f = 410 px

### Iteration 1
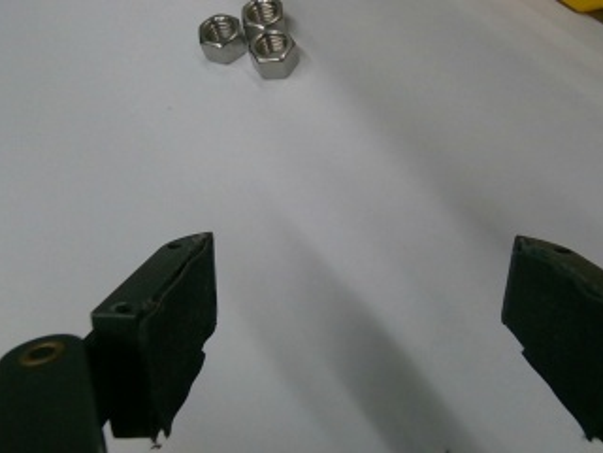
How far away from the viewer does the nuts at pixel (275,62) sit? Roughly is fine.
19 centimeters
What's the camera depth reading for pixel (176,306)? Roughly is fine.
8 centimeters

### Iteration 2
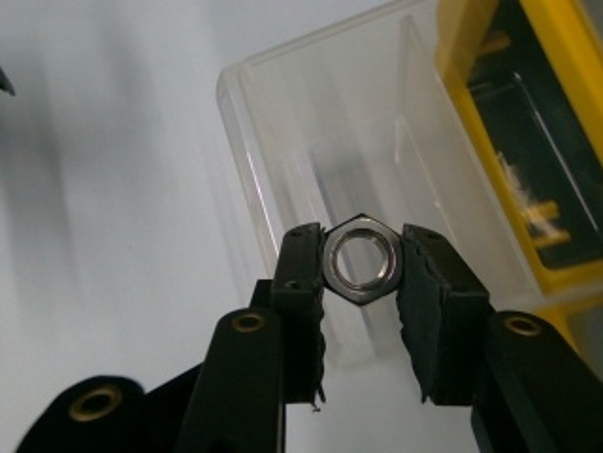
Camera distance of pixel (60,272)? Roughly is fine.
26 centimeters
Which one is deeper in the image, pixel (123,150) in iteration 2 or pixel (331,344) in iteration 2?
Pixel (123,150) in iteration 2

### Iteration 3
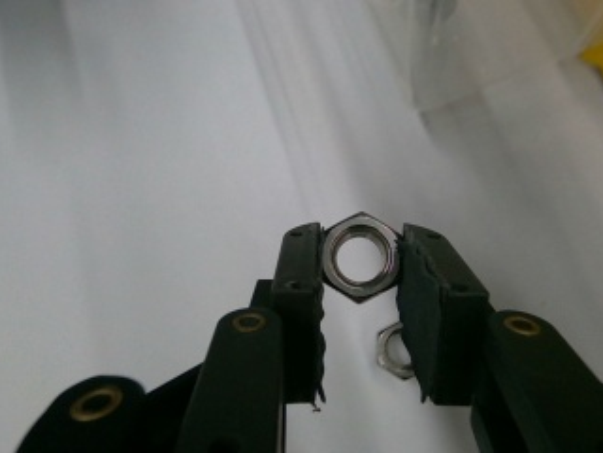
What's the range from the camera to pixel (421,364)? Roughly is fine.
8 centimeters
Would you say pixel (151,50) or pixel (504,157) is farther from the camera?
Pixel (151,50)
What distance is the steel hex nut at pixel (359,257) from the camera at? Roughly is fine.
17 centimeters
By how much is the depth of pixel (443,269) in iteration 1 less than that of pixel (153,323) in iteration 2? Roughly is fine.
9 centimeters
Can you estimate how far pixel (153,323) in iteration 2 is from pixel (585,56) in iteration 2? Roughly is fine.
24 centimeters
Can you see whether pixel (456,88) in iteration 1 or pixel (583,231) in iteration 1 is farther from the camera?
Pixel (456,88) in iteration 1
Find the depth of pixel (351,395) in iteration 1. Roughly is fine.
14 centimeters
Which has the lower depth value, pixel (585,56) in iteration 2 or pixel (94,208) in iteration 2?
Pixel (585,56) in iteration 2
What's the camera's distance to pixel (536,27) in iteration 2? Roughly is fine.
13 centimeters
